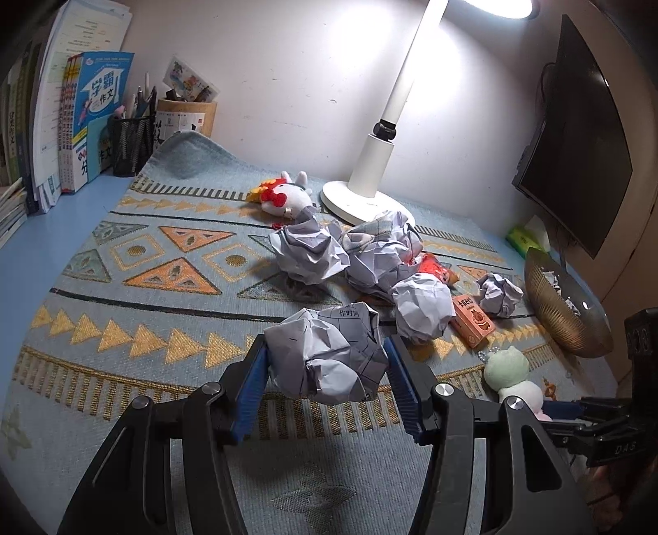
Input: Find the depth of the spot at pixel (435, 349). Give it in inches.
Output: Approximately 8in.
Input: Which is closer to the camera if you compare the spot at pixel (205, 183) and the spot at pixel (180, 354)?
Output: The spot at pixel (180, 354).
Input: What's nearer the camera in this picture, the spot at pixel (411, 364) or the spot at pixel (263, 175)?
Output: The spot at pixel (411, 364).
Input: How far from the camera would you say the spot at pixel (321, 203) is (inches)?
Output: Approximately 14in.
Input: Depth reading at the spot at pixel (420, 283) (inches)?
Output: Approximately 8in.
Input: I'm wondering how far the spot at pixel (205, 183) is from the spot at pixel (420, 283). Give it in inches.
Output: Approximately 12in.
